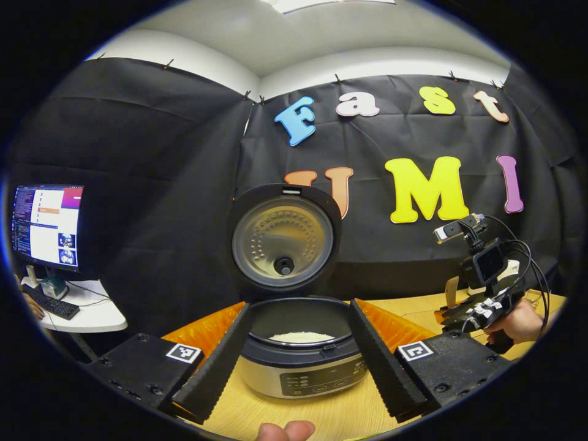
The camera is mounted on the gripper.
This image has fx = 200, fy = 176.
Q: Is the rice cooker at <304, 367> nearer the camera than the point at <336, 195> is? Return a boolean.
A: True
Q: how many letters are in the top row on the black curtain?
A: Four letters
Q: How far away from the viewer does the point at <436, 222> sit?
A: 58.1 cm.
Q: Would the point at <368, 282> be more than 100 cm from the camera in this shot? Return a boolean.
A: False
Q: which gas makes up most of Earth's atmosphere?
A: Nitrogen
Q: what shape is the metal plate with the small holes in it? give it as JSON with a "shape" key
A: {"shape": "round"}
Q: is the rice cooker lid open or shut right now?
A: The rice cooker lid is open.
